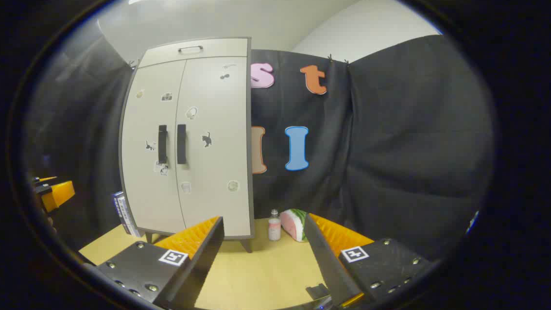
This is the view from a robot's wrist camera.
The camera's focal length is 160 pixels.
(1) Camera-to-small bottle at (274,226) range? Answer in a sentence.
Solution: The small bottle at (274,226) sits 735mm from the camera.
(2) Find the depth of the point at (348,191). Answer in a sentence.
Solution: The image puts the point at (348,191) at a depth of 1115mm.
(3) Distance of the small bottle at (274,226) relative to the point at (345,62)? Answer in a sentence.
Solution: Between the point at (345,62) and the small bottle at (274,226), the distance is 1508mm.
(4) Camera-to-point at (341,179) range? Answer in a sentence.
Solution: Relative to the camera, the point at (341,179) sits at a depth of 1122mm.
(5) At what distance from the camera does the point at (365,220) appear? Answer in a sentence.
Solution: The distance from the camera to the point at (365,220) is 910mm.
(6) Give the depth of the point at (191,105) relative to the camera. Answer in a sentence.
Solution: The point at (191,105) lies at roughly 479mm from the camera.
